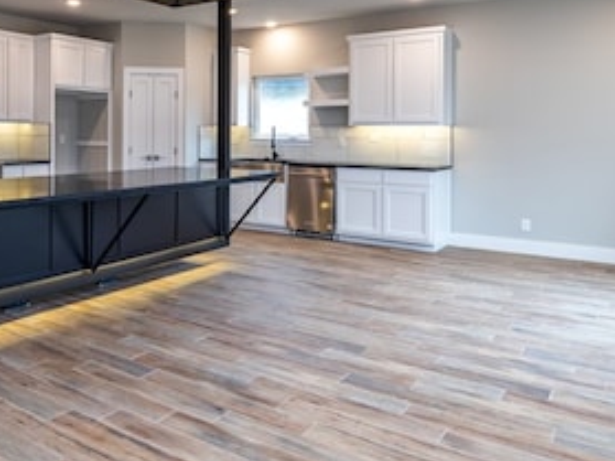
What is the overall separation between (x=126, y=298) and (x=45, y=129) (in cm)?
331

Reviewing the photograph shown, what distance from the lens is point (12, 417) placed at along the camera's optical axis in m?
2.56

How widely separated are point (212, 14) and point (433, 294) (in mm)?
4071

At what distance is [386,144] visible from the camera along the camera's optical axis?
24.4 ft

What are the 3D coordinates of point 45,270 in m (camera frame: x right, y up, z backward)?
(-1.85, -0.29, -4.11)

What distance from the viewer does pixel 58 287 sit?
4.13 metres

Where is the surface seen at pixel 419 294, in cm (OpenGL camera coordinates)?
(78, -44, -507)

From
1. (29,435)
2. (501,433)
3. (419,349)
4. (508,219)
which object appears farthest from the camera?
(508,219)

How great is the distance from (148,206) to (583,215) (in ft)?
13.8

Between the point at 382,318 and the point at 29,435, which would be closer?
the point at 29,435

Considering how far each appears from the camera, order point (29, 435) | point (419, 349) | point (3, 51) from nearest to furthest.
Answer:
1. point (29, 435)
2. point (419, 349)
3. point (3, 51)

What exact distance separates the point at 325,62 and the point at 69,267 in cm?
448

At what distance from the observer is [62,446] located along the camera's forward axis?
2395 millimetres

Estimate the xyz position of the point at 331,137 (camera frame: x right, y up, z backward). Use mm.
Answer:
(247, 1170, -7764)

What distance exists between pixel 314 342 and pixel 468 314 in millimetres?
1305

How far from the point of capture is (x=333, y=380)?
130 inches

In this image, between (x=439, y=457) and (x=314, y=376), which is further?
(x=314, y=376)

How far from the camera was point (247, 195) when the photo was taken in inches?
297

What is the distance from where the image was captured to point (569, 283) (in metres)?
5.74

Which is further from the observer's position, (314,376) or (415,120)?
(415,120)

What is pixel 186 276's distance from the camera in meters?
5.15

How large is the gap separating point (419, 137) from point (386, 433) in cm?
489

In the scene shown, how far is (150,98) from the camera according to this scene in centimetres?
726
